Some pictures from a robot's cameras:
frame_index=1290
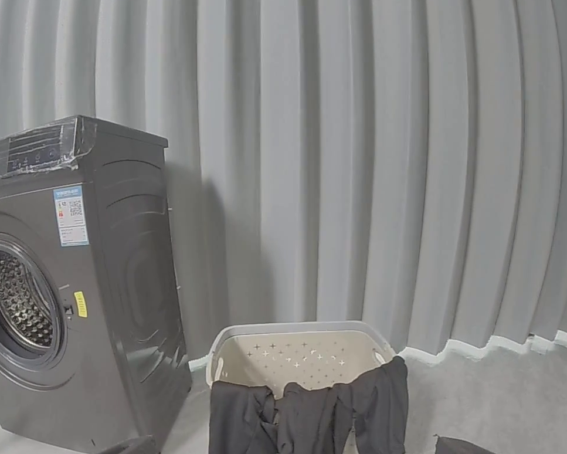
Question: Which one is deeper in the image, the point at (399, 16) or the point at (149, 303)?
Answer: point at (399, 16)

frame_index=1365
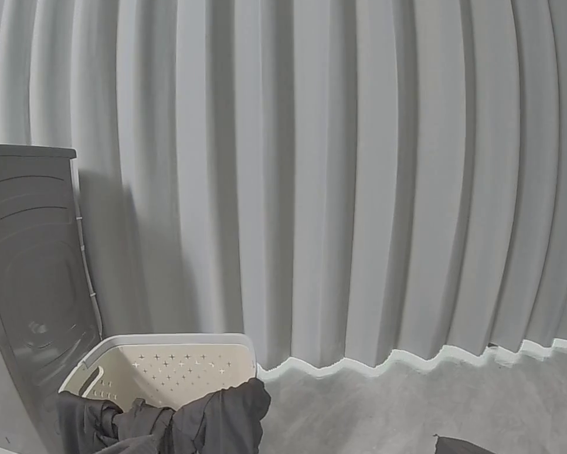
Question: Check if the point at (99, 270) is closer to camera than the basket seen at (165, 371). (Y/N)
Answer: N

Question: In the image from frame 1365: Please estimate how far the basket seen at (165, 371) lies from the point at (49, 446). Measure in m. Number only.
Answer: 0.413

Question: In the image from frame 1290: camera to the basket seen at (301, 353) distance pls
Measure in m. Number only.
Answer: 0.734

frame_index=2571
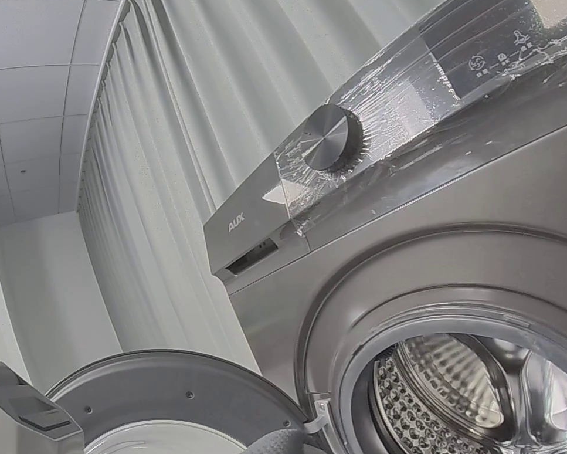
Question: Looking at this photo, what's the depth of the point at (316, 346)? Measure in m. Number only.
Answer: 0.352

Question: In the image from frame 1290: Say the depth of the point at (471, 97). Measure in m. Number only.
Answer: 0.978

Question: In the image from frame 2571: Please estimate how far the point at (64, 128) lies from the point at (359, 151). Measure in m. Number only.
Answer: 3.376

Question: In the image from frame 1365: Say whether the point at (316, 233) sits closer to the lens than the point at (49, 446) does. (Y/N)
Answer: N

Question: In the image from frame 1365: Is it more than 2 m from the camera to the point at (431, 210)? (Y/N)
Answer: N

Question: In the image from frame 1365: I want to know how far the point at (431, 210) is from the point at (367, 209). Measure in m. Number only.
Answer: 0.235

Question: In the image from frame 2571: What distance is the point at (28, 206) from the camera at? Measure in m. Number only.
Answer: 3.302

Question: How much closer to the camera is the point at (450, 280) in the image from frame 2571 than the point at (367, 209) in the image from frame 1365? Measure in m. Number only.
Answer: 0.788

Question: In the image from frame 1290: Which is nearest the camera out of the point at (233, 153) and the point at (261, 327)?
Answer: point at (261, 327)

